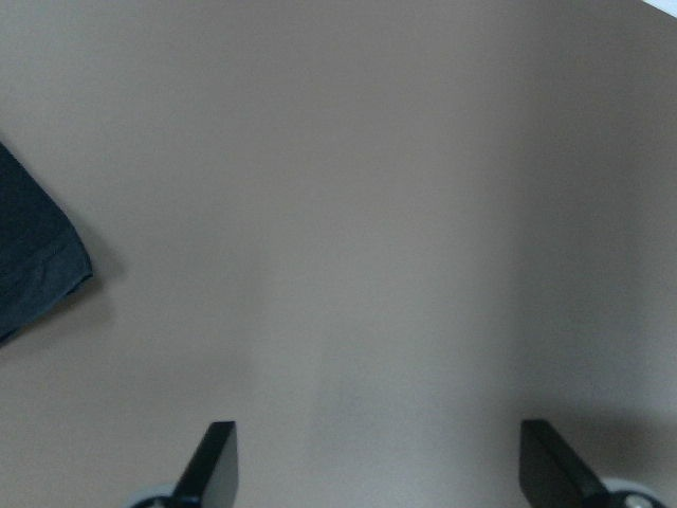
### Depth estimate for the spot at (x=568, y=488), please. (in m) Round it.
0.11

### Work out how far the spot at (x=633, y=36) is from the camera's viewpoint. (in m) Round it.
0.30

### How far off is the spot at (x=568, y=488) from the spot at (x=212, y=453)? (in m) Round it.
0.08

